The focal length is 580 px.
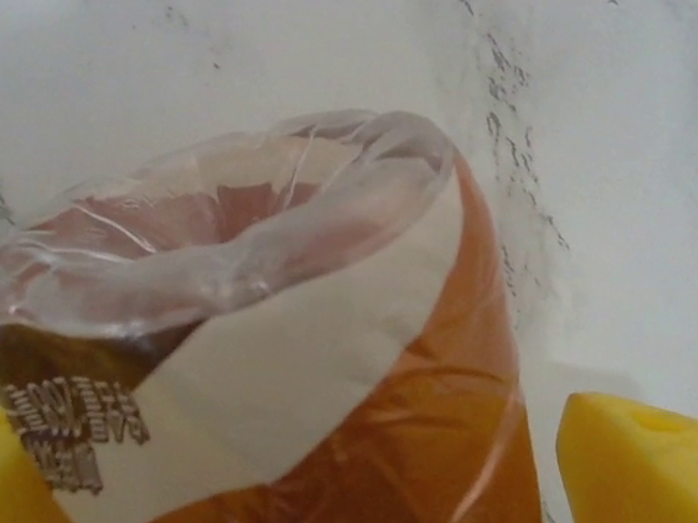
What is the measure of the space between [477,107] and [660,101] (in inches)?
1.92

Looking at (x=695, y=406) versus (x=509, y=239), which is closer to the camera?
(x=509, y=239)

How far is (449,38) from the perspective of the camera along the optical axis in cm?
11.2

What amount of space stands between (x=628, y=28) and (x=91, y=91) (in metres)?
0.112

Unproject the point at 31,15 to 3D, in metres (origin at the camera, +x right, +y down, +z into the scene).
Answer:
(-0.050, -0.039, 0.086)

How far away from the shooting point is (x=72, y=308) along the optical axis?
4.7 centimetres

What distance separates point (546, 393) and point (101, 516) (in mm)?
109

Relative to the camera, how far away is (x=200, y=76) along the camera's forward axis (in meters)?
0.097

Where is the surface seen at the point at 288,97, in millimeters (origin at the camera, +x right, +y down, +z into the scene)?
(-11, -30, 103)

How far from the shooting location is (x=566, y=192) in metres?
0.128

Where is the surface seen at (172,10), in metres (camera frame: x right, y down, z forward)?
(-0.030, -0.042, 0.093)

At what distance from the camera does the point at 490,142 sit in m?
0.119

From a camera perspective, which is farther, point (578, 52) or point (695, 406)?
point (695, 406)

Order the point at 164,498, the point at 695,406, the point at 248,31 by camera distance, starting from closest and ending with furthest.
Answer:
the point at 164,498
the point at 248,31
the point at 695,406

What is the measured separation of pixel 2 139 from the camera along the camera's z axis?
88 millimetres

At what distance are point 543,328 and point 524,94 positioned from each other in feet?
0.171

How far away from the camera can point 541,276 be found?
0.129 meters

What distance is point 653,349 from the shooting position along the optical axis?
14.5cm

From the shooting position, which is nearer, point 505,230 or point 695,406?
point 505,230

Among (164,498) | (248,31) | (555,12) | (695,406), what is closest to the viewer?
(164,498)

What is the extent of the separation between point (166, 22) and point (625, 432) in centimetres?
9.3

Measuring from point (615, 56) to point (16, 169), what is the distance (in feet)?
0.400

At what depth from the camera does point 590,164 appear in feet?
0.422
